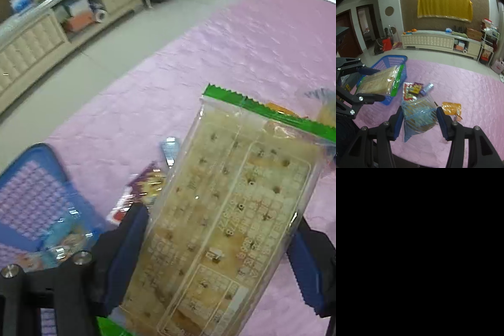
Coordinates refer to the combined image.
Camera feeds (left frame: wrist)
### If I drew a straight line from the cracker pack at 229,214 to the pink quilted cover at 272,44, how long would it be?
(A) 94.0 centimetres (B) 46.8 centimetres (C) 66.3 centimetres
B

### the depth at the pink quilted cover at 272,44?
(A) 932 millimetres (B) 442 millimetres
B

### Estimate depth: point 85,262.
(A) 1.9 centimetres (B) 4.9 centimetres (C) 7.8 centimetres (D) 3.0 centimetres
C

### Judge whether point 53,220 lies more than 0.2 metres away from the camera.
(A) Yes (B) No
A

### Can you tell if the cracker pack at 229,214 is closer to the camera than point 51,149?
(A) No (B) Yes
B

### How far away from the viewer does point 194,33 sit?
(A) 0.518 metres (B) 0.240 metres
A

